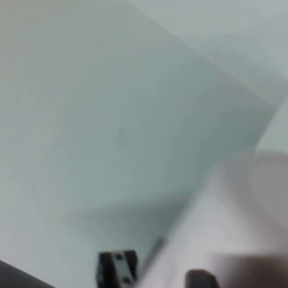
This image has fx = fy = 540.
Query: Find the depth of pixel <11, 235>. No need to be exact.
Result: 113 centimetres.
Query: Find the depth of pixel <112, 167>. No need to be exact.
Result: 116 centimetres.
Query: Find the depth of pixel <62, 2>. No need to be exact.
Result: 108 centimetres.
